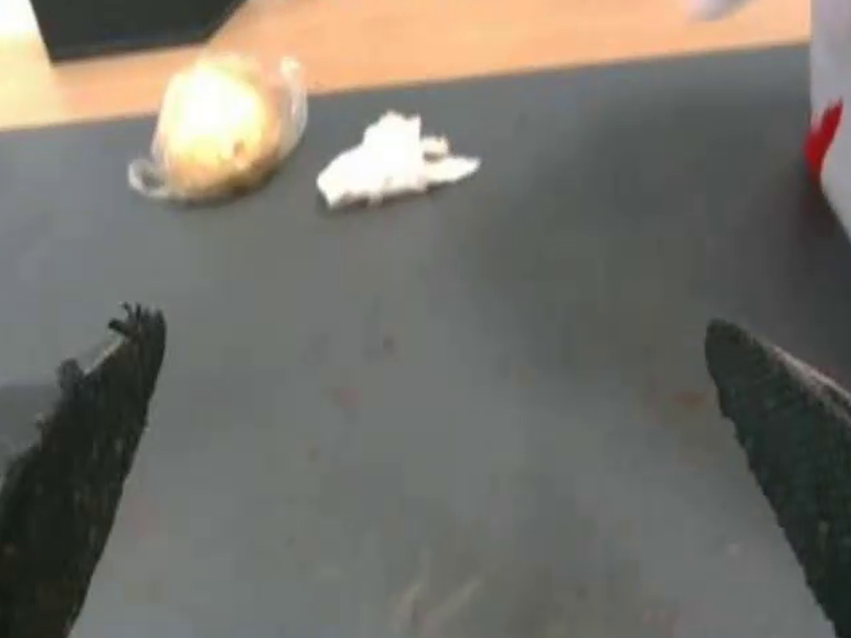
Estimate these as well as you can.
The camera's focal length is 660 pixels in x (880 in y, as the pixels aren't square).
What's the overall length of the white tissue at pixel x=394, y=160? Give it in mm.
83
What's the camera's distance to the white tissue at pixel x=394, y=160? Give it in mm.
393
